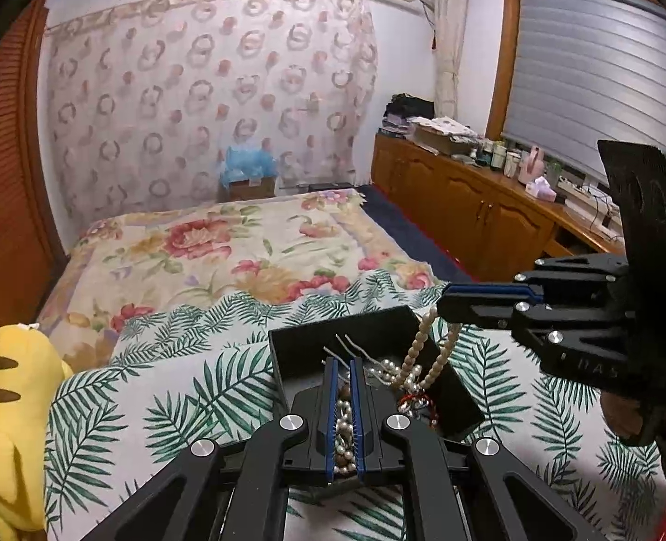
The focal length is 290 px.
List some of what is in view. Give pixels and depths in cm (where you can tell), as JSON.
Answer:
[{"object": "black open box", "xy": [344, 325], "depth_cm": 23.6}, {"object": "palm-leaf cloth", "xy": [182, 374], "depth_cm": 22.9}, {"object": "pearl necklace", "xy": [342, 425]}]

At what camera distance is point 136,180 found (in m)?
1.52

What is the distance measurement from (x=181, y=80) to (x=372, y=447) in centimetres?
201.0

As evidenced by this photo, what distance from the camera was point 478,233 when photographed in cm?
139.8

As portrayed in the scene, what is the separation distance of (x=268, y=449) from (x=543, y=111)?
203.4 cm

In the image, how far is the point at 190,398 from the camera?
21.3 cm

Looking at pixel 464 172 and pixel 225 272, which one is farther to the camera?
pixel 464 172

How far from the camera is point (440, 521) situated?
38mm

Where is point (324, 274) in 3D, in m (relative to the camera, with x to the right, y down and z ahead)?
(-0.025, 0.013, 0.842)

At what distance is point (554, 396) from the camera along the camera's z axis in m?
0.23

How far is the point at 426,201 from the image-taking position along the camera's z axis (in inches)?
68.30

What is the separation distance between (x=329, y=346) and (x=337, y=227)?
91.0cm

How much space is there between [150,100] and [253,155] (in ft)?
2.75

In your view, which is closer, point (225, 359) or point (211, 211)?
point (225, 359)

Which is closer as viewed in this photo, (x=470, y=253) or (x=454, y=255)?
(x=470, y=253)

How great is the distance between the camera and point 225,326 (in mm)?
600

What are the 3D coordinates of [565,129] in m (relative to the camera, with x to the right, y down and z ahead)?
(1.341, -0.877, 1.116)

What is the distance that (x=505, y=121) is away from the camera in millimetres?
1498
